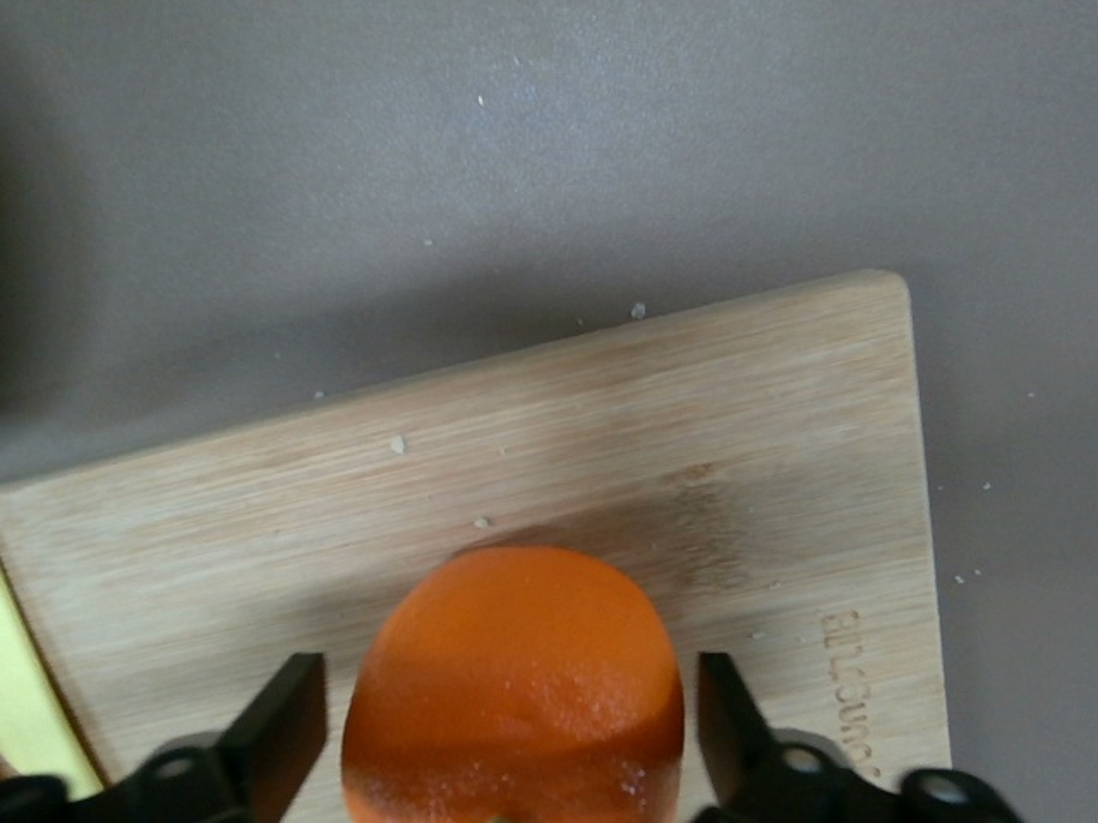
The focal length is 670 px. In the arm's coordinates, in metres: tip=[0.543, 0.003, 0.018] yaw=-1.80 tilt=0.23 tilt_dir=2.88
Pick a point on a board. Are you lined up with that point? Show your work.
Board: pixel (685, 463)
Where the gripper would land: (518, 612)
Error right in the image ≈ 0.043 m
Error up in the image ≈ 0.048 m
Image right, in the arm's axes = (cos(yaw), sin(yaw)) = (cos(-1.80), sin(-1.80)) = (-0.227, -0.974)
Image up, in the arm's axes = (-sin(yaw), cos(yaw)) = (0.974, -0.227)
Move = error right × image right + error up × image up = 0.043 × (-0.227, -0.974) + 0.048 × (0.974, -0.227) = (0.037, -0.053) m
Target = tip + move = (0.543, 0.003) + (0.037, -0.053) = (0.580, -0.050) m
Distance to move = √(0.037² + (-0.053)²) = 0.065 m
Lined up (within 0.02 m)? 0.065 ≥ 0.02, so no
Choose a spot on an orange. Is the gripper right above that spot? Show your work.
Orange: pixel (515, 679)
Where the gripper would land: (518, 612)
Error right in the image ≈ 0.005 m
Error up in the image ≈ 0.028 m, ignoring height (the point only appears below the landing spot because of the viewpoint)
Image right, in the arm's axes = (cos(yaw), sin(yaw)) = (cos(-1.80), sin(-1.80)) = (-0.227, -0.974)
Image up, in the arm's axes = (-sin(yaw), cos(yaw)) = (0.974, -0.227)
Move = error right × image right + error up × image up = 0.005 × (-0.227, -0.974) + 0.028 × (0.974, -0.227) = (0.026, -0.011) m
Target = tip + move = (0.543, 0.003) + (0.026, -0.011) = (0.569, -0.008) m
Distance to move = √(0.026² + (-0.011)²) = 0.028 m
Lined up (within 0.02 m)? 0.028 ≥ 0.02, so no
